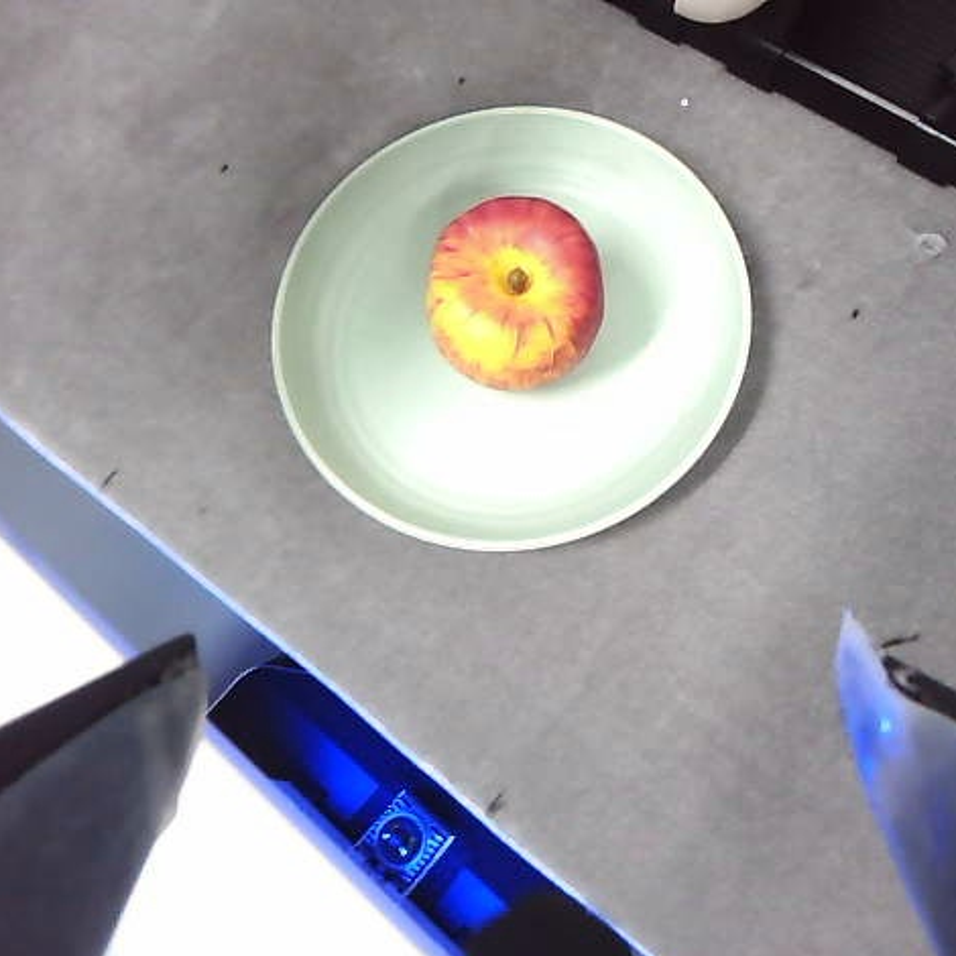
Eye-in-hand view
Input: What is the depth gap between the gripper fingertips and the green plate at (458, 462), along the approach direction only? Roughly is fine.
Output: about 25 centimeters
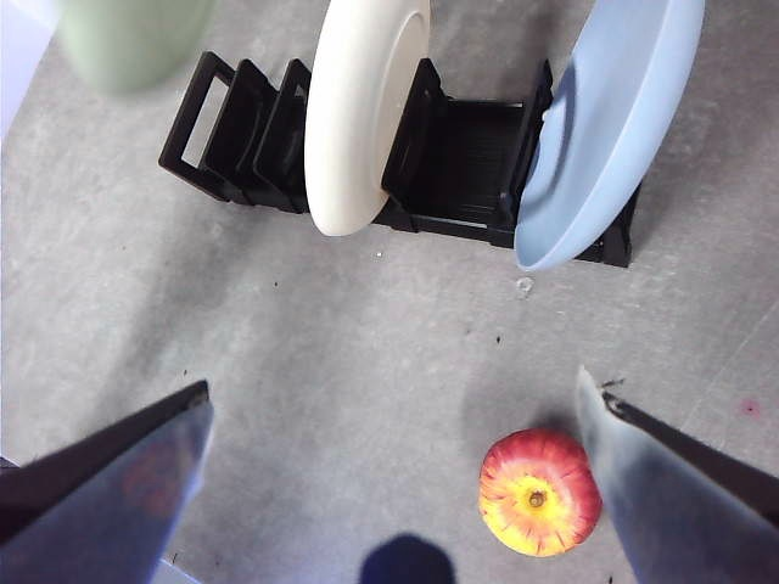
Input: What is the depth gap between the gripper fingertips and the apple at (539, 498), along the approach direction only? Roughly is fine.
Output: about 13 centimeters
